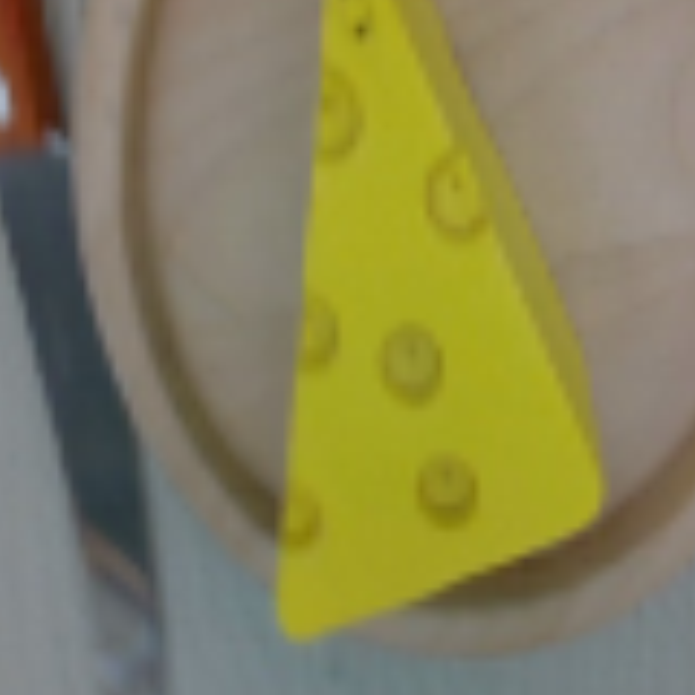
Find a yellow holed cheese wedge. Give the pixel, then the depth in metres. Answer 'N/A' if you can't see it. (395, 282), 0.165 m
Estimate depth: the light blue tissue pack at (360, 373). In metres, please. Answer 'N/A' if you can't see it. N/A
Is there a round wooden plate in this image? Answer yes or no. Yes
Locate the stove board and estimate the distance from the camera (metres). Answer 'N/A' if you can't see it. N/A
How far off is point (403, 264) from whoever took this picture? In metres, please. About 0.164 m
